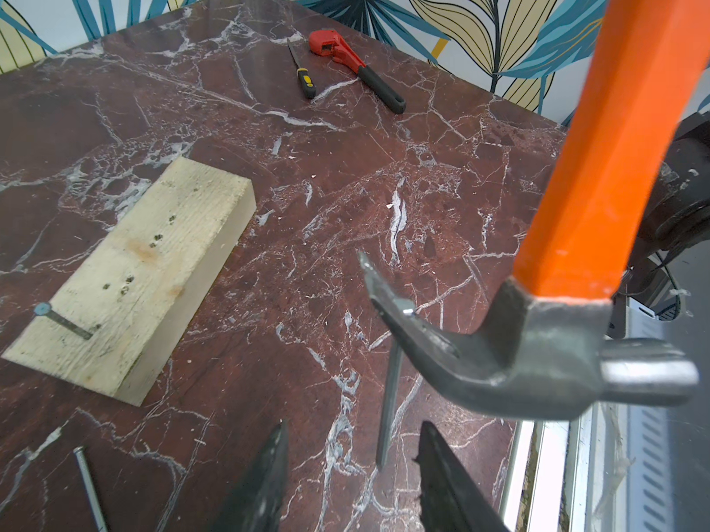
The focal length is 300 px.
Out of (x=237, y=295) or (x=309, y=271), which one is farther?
(x=309, y=271)

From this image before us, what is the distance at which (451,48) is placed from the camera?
22.50 inches

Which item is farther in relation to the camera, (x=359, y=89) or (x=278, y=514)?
(x=359, y=89)

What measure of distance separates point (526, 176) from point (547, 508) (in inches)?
14.79

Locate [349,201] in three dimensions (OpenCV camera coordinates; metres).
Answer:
(-0.007, -0.073, 0.361)

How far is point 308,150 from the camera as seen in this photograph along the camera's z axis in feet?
1.297

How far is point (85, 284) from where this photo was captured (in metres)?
0.224

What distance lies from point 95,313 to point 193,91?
33.7cm

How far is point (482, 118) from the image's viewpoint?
19.64 inches

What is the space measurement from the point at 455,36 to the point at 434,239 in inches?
17.10

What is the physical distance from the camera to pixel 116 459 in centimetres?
20.7

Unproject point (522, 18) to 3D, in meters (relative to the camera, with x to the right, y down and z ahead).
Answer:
(0.277, -0.384, 0.495)

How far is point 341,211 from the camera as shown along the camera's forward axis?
1.150ft

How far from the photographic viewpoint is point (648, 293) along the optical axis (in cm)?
35.4

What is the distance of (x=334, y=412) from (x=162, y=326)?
0.146 meters

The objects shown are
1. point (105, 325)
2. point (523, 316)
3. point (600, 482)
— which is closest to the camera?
point (523, 316)

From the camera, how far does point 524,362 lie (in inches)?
3.34

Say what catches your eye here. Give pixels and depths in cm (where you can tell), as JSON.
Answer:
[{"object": "slanted nail", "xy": [65, 323], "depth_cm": 18.4}, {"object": "loose nail", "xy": [88, 487], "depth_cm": 19.5}, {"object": "grey nail", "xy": [388, 404]}]
